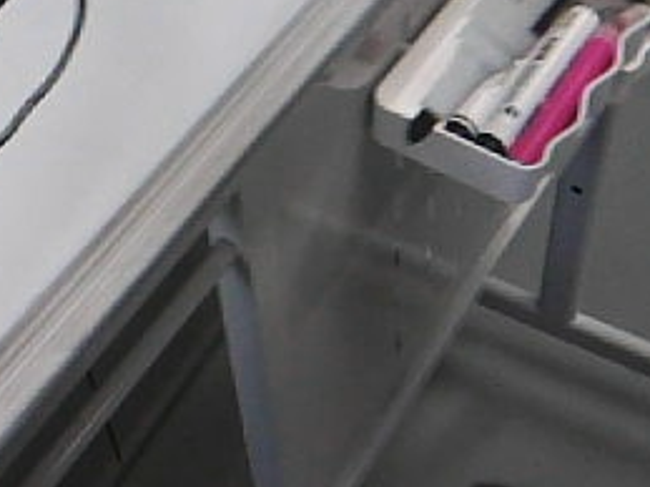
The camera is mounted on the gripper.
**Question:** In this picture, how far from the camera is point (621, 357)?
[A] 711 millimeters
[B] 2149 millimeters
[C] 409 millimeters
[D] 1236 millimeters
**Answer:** D

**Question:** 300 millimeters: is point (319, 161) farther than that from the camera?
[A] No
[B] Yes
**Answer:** B

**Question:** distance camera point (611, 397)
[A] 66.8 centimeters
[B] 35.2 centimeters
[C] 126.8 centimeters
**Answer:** C

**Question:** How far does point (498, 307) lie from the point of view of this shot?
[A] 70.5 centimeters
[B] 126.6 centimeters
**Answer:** B

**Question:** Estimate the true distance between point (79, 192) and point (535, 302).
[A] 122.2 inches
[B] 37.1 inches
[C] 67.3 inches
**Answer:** B

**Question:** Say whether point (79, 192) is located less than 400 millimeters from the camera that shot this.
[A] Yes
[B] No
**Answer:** A

